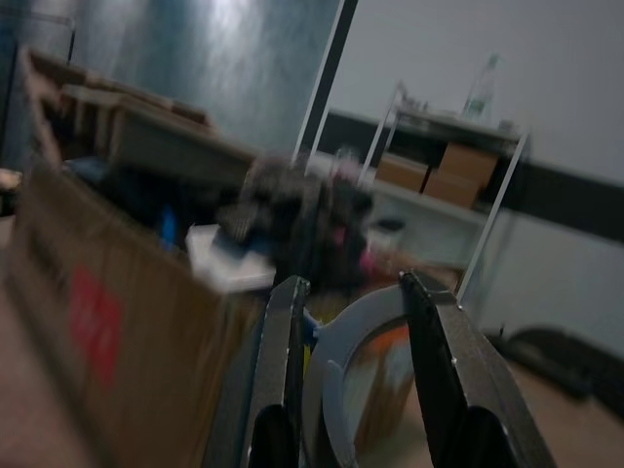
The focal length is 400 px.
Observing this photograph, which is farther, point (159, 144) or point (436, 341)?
point (159, 144)

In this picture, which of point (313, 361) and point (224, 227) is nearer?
point (313, 361)

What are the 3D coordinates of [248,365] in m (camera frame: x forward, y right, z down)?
(0.070, -0.012, 0.023)

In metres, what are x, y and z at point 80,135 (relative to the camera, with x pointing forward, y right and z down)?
(0.363, -0.216, -0.090)

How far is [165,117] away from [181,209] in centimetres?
7.5

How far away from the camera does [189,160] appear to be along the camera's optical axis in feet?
1.116

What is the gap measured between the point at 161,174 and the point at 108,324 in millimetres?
128

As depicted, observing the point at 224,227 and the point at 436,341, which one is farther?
the point at 224,227

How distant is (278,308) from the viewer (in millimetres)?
85

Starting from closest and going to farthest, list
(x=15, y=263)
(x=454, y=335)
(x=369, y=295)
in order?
(x=454, y=335) → (x=369, y=295) → (x=15, y=263)

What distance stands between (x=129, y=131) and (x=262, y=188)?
11.1cm

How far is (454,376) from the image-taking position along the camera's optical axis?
67 mm

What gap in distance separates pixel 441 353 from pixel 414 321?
0.056 ft

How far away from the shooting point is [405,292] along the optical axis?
99mm

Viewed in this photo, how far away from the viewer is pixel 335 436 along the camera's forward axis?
0.273 feet

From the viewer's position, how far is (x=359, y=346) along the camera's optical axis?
0.325 ft

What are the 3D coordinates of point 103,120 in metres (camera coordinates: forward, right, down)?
(0.314, -0.169, -0.090)

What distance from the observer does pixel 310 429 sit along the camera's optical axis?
0.084 m

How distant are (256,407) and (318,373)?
1.23 inches

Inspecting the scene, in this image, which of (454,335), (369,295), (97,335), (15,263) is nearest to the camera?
(454,335)

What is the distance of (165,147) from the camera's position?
1.066 feet

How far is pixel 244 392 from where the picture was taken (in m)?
0.065

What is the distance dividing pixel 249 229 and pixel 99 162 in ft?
0.499
